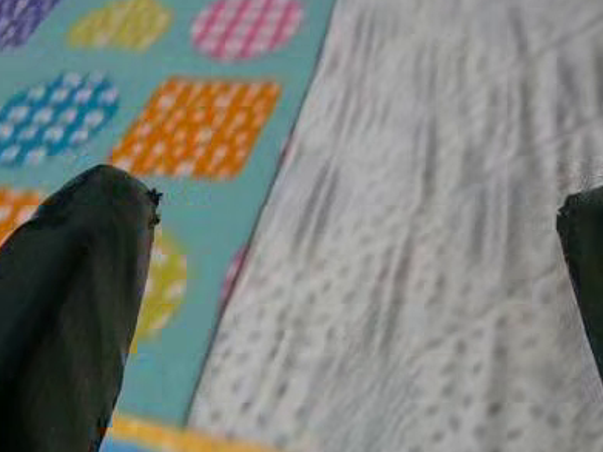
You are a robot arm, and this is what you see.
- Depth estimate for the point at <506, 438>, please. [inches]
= 14.4
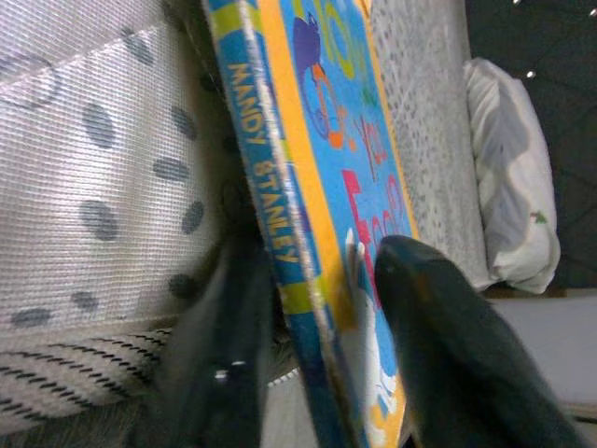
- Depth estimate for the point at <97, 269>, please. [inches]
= 2.7
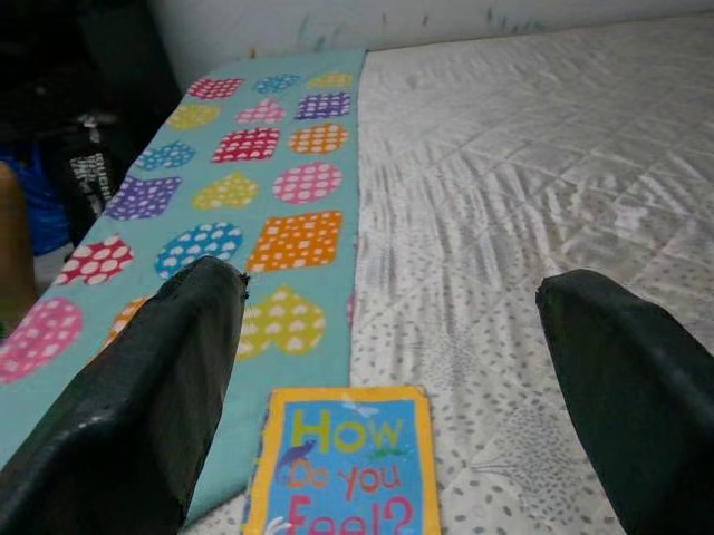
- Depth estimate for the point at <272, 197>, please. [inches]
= 31.0
